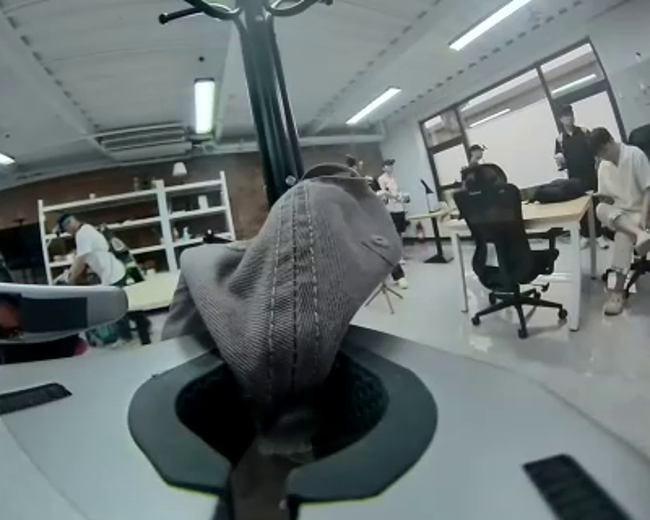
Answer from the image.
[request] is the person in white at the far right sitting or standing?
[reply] sitting
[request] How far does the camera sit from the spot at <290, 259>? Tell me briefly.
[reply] Somewhere near 0.08 m.
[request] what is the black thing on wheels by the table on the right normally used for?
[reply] it's a chair, used for sitting on at a desk or table.
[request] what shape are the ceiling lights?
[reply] long, thin rectangles
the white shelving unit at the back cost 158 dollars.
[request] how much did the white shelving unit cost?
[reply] 158 dollars
